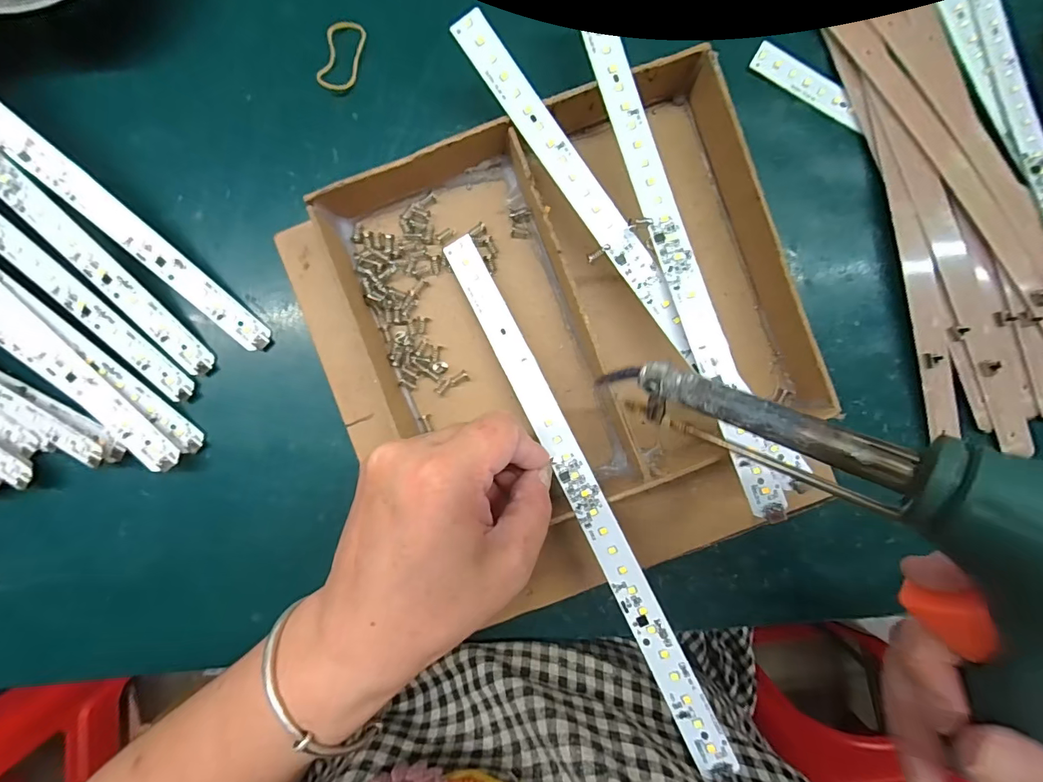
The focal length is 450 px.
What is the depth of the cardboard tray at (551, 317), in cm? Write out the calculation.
Endpoints: (341, 420), (784, 254)
Real size: about 26.0 cm
Size in pixels = sqrt((784 - 341)^2 + (420 - 254)^2) = 473 px
Depth = focal length * real size / size in pixels = 450 * 26.0 / 473 = 24.7 cm
